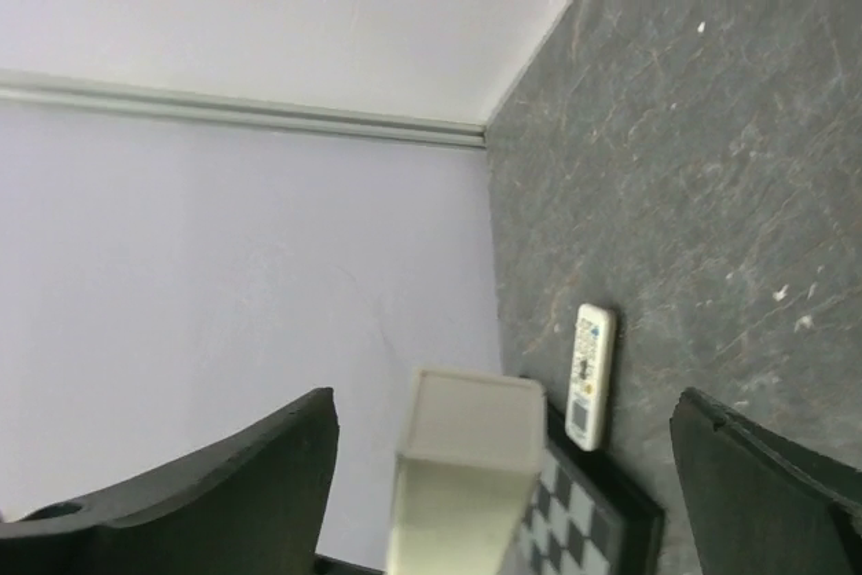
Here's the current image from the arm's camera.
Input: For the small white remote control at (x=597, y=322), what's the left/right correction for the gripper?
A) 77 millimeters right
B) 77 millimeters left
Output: A
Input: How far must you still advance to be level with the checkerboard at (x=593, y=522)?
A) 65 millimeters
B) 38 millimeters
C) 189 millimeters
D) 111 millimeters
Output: D
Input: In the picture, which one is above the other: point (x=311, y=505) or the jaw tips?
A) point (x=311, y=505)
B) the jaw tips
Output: B
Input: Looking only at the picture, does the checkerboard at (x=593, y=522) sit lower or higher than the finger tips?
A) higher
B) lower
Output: B
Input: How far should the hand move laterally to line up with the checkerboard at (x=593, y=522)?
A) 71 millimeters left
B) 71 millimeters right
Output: B
